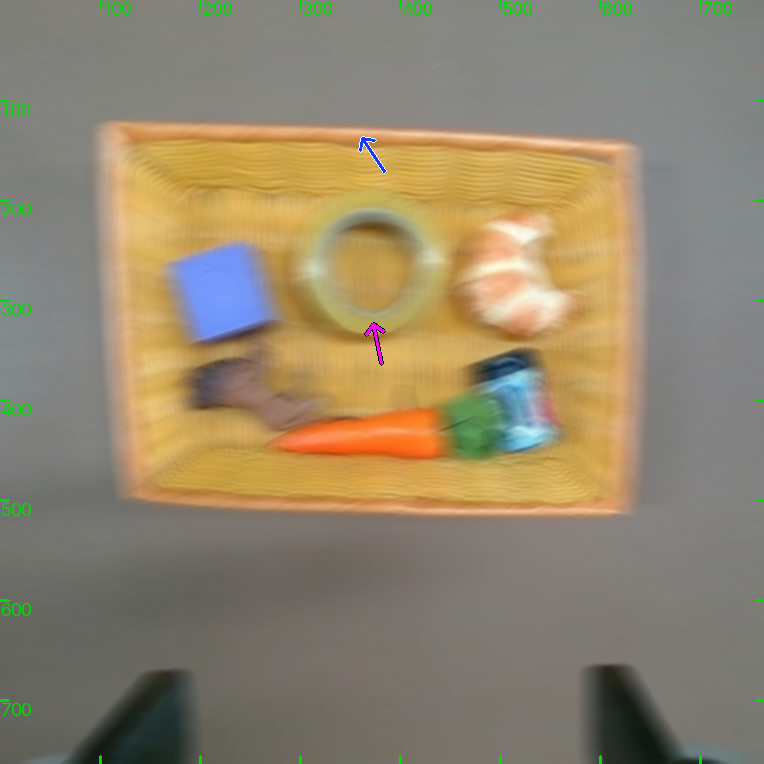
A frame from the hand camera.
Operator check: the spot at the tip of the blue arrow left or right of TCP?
Relative to the gripper, the spot at the tip of the blue arrow is on the left.
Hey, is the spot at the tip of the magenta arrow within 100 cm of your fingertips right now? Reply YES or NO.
YES
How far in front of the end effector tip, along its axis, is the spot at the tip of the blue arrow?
Along where the gripper points, the separation between its tips and the spot at the tip of the blue arrow is 37.6 cm.
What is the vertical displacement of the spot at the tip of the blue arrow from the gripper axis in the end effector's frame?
In the wrist camera image, the vertical offset of the spot at the tip of the blue arrow from the gripper's pointing line is 23.4 cm up.
